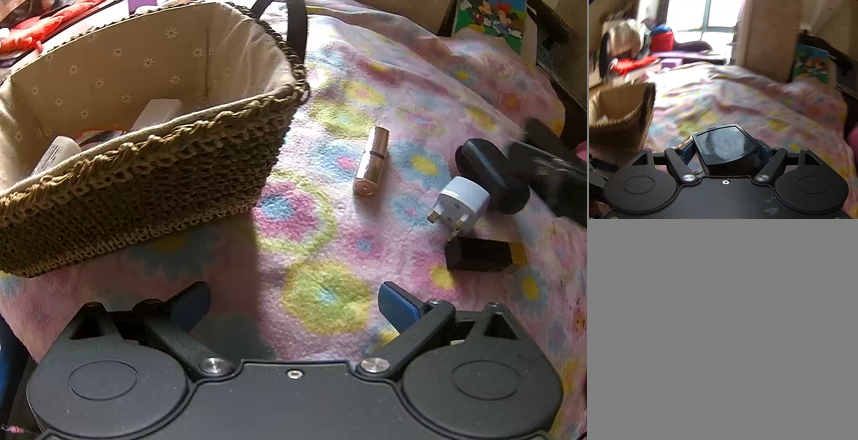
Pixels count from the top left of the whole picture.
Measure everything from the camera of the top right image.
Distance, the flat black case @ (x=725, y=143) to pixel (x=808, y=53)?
86.3 cm.
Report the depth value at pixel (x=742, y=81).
60.3 cm.
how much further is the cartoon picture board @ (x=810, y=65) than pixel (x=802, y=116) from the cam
21.7 cm.
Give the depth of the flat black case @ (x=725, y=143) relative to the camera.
11.0 cm.
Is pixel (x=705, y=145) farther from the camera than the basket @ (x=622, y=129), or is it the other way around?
The basket @ (x=622, y=129).
